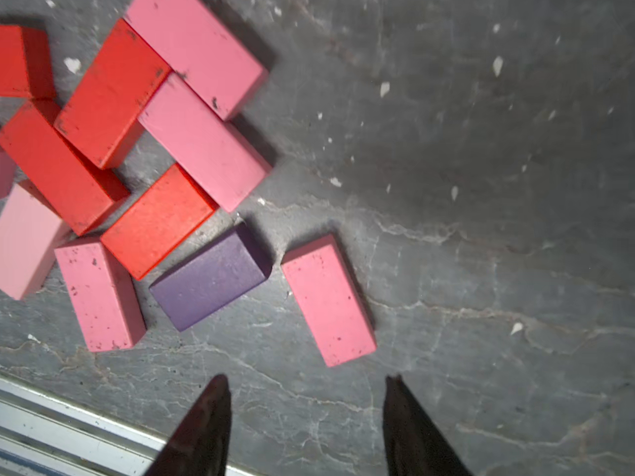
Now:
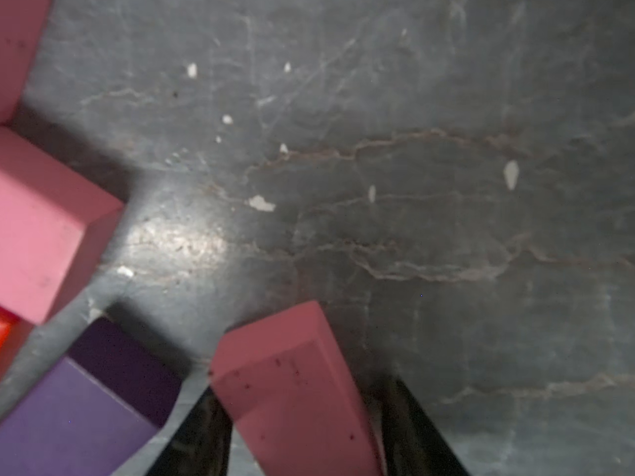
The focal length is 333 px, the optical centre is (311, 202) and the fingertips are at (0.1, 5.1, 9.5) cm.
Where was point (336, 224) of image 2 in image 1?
[369, 199]
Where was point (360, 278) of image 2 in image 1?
[375, 229]
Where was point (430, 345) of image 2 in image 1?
[403, 273]
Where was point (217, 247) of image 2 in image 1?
[309, 198]
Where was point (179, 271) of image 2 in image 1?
[288, 206]
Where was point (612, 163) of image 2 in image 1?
[501, 197]
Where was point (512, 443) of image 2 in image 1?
[438, 341]
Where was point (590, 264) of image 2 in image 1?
[488, 245]
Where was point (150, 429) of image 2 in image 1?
[260, 277]
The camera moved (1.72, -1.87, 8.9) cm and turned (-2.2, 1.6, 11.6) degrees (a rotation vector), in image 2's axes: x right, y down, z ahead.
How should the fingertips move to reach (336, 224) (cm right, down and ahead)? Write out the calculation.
Match in image 1: (369, 199)
Lens distortion: small
Corrected for the turn = (369, 199) rotated by (2.2, -1.6, -11.6) degrees = (357, 176)
Shift in y = 176 - 224 = -48 px
Pixels from centre = 176 - 202 = -26 px
Depth = (focal length · move down - pixels from centre · move ahead) / shift = (333 · (-1.87) - (-26) · 8.9) / (-48) = (-622.71 - (-231.4)) / (-48) = -391.31 / (-48) = 8.2 cm
Right of the camera = (x - centre x) · depth / focal length = (336 - 311) · 8.2 / 333 = 0.6 cm
Down from the camera = (y - centre y) · depth / focal length = (224 - 202) · 8.2 / 333 = 0.5 cm
Offset = (right, down, depth) - fingertips = (0.6, 0.5, 8.2) - (0.1, 5.1, 9.5) = (0.5, -4.6, -1.3) cm
Is that point where the fingertips would close? no
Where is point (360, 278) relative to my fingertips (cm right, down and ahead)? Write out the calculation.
Match in image 1: (375, 229)
Lens distortion: small
Corrected for the turn = (375, 229) rotated by (2.2, -1.6, -11.6) degrees = (368, 204)
Shift in y = 204 - 278 = -74 px
Pixels from centre = 204 - 202 = 2 px
Depth = (focal length · move down - pixels from centre · move ahead) / shift = (333 · (-1.87) - 2 · 8.9) / (-74) = (-622.71 - 17.8) / (-74) = -640.51 / (-74) = 8.7 cm
Right of the camera ≈ 1.3 cm
Down from the camera ≈ 1.8 cm
Offset = (right, down, depth) - fingertips = (1.3, 1.8, 8.7) - (0.1, 5.1, 9.5) = (1.2, -3.3, -0.8) cm
Is that point where the fingertips would close? no
